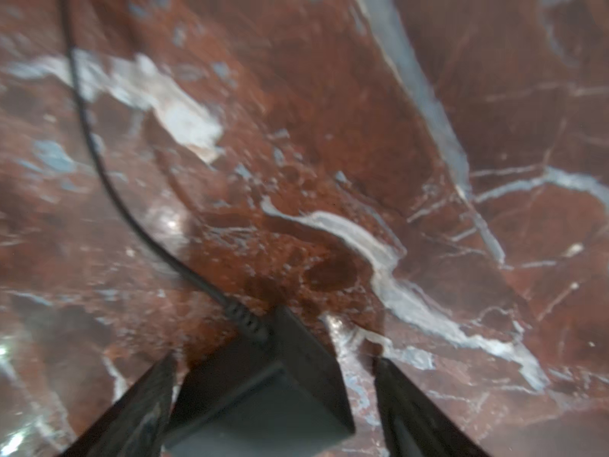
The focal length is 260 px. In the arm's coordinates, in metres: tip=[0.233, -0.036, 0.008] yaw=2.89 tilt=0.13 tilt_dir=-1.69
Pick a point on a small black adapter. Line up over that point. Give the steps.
Small black adapter: at (265, 395)
Going straight down, the gripper lands at: (270, 376)
Error right in the image ~ -0.001 m
Error up in the image ~ 0.017 m, after correcting for the viewing angle (in raw pixels, the point is below the landing spot)
Image right, in the arm's axes = (cos(yaw), sin(yaw)) = (cos(2.89), sin(2.89)) = (-0.969, 0.249)
Image up, in the arm's axes = (-sin(yaw), cos(yaw)) = (-0.249, -0.969)
Move = error right * image right + error up * image up = -0.001 * (-0.969, 0.249) + 0.017 * (-0.249, -0.969) = (-0.003, -0.017) m
New position = tip + move = (0.233, -0.036) + (-0.003, -0.017) = (0.230, -0.053) m
Distance to move = sqrt((-0.003)**2 + (-0.017)**2) = 0.017 m
Already lined up (within 0.02 m)? 0.017 < 0.02, so yes
